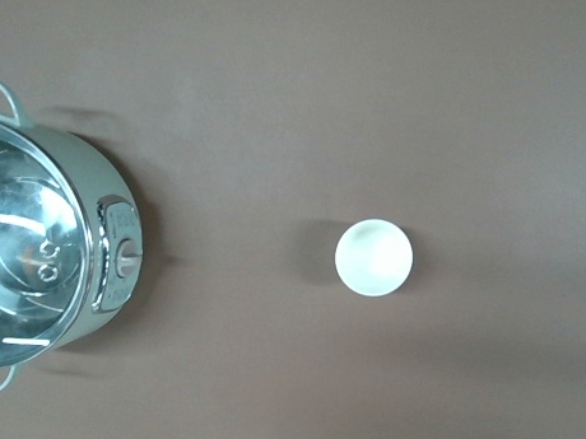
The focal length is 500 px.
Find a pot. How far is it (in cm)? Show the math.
Location: (24, 232)
Opposite edges: (23, 108), (23, 363)
Size in pixels = 363 - 108 = 255 px
Actual size: about 24.5 cm
Distance = focal length * actual size / size in pixels = 500 * 24.5 / 255 = 48.0 cm
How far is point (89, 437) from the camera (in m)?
0.644
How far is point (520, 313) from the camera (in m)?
0.581
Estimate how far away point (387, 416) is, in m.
0.615
